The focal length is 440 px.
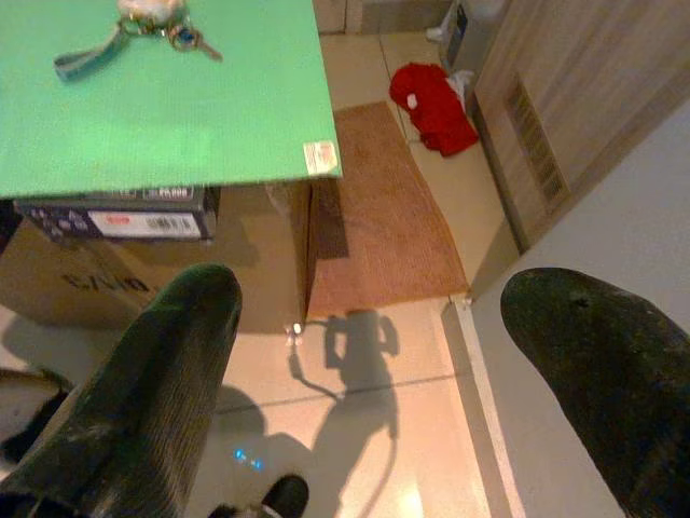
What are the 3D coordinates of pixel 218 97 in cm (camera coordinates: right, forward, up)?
(-10.1, 35.4, 13.0)

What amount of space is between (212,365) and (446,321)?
75.9 centimetres

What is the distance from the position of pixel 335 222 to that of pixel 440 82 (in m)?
0.417

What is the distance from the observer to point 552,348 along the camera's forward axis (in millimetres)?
85

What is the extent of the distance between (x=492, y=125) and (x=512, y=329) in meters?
0.874

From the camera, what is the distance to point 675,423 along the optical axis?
0.190 ft

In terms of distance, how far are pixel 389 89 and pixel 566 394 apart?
3.377 feet

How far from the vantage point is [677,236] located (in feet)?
1.148

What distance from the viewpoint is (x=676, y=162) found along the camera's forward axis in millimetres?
343

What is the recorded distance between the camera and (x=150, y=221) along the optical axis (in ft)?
1.075

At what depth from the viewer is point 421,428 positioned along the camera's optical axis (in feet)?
2.484

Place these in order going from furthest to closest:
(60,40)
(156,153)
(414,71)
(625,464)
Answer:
(414,71) > (60,40) > (156,153) > (625,464)

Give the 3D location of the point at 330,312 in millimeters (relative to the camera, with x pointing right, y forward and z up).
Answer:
(-22, 836, -108)

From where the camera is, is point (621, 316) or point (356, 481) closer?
point (621, 316)

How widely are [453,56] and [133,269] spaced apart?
828 millimetres

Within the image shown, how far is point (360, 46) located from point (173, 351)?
44.88 inches

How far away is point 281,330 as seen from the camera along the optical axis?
799 mm

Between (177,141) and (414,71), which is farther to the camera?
(414,71)

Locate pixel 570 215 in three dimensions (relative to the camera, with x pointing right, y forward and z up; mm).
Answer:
(250, 469, 45)

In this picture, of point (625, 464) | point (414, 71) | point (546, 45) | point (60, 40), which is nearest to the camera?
point (625, 464)

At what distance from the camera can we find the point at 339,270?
2.835 feet

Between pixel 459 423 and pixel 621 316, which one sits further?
pixel 459 423

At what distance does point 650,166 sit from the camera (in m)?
0.366
